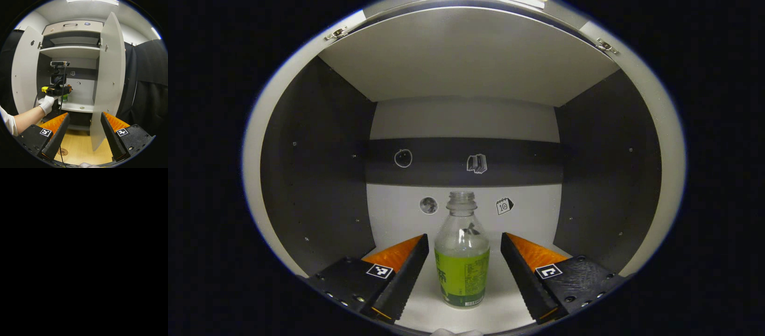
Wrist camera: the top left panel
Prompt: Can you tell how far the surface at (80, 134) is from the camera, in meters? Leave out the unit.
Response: 0.502

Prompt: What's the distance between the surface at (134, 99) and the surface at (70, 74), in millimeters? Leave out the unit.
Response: 1078

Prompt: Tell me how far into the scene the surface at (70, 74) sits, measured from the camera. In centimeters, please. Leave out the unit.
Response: 77.1

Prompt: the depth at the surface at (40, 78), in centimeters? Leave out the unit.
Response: 54.6

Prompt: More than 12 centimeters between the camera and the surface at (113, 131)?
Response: no

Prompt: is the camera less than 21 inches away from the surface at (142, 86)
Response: no

